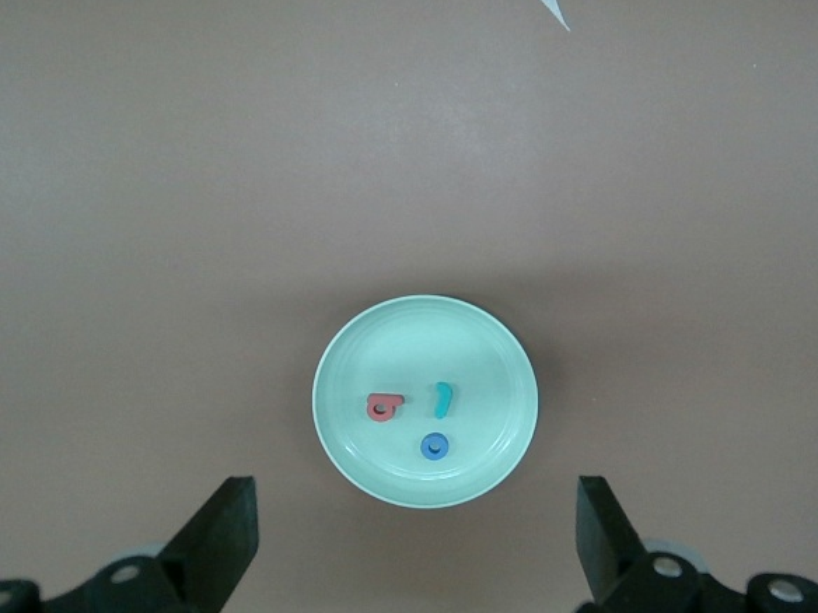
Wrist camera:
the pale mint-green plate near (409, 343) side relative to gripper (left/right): Left.
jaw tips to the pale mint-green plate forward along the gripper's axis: 32.2 centimeters.
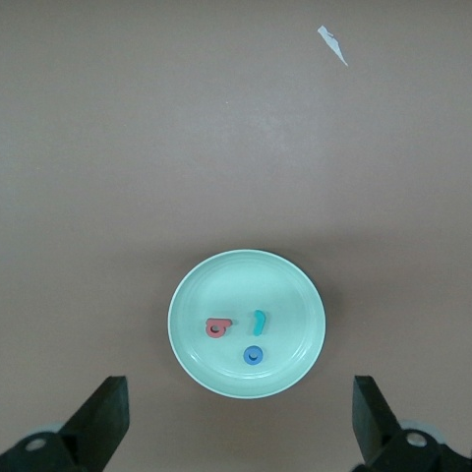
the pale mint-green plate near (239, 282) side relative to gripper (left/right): Left.
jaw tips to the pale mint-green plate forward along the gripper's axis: 32.5 centimeters.
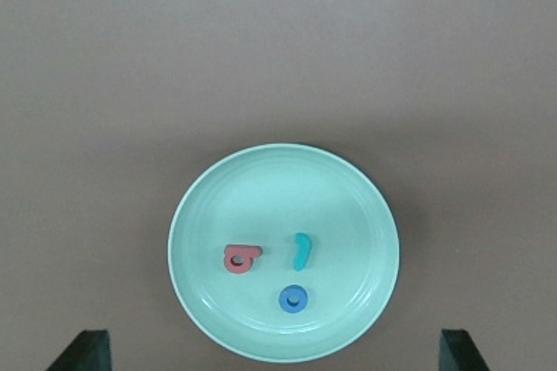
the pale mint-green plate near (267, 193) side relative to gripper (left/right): Left.
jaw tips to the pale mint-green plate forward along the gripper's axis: 32.2 centimeters.
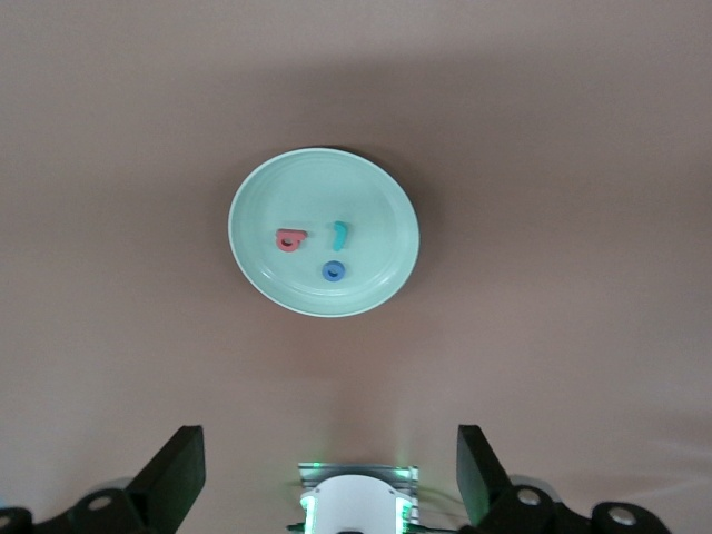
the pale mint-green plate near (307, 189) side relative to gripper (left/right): Left.
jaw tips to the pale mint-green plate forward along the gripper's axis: 28.9 centimeters.
